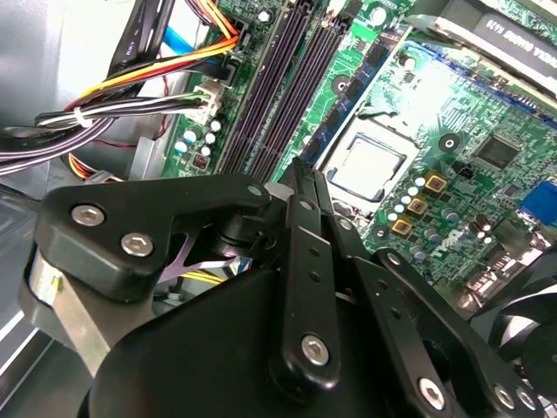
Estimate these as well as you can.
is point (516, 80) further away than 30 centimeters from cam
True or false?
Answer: False
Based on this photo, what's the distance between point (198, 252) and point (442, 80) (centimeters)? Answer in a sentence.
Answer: The vector from point (198, 252) to point (442, 80) has a length of 16.7 centimeters.
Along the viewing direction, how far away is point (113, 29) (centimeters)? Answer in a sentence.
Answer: The distance between the lens and point (113, 29) is 20.4 centimeters.
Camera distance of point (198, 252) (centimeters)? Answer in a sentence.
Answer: Point (198, 252) sits 10.7 centimeters from the camera.
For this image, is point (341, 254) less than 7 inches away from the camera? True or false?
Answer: True
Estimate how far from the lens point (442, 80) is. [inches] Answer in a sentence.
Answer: The camera sees point (442, 80) at a depth of 7.5 inches.
